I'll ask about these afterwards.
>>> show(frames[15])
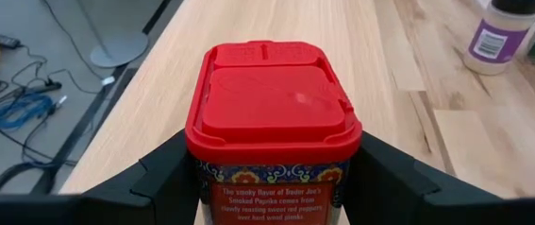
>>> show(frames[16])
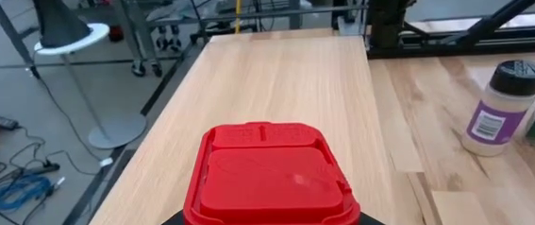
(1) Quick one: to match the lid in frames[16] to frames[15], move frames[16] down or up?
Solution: up
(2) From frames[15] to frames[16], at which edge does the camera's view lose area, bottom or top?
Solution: bottom
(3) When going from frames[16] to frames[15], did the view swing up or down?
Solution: down
